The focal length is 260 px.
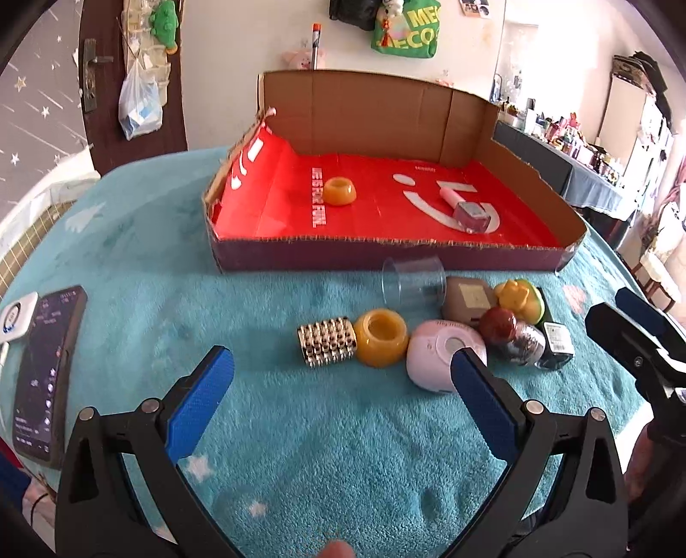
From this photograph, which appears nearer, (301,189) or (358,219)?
(358,219)

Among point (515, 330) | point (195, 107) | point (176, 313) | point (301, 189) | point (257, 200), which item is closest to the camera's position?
point (515, 330)

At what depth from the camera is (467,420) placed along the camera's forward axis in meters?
0.128

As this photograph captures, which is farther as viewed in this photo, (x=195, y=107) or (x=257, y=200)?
(x=195, y=107)

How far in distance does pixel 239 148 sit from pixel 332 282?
161mm

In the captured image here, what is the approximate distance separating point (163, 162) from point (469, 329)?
0.523m

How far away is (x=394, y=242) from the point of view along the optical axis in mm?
175

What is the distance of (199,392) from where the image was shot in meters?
0.076

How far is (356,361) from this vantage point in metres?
0.155

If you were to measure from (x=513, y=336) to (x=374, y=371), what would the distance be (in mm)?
94

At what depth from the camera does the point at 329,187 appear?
0.875ft

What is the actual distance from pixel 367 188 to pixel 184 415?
294 mm

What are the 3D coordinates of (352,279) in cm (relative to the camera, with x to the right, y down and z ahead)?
(0.9, 0.4, 20.3)

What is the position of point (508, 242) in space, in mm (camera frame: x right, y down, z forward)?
(194, -37, 261)

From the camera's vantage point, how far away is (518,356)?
0.145 metres

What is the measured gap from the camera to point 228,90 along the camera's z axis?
1035 mm

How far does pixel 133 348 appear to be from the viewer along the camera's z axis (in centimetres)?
13.7

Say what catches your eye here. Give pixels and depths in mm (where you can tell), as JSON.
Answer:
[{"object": "small amber cup", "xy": [339, 191], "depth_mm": 265}, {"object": "cardboard box", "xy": [377, 258], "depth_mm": 191}, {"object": "phone", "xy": [45, 378]}, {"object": "pink nail polish bottle", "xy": [470, 213], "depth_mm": 253}]
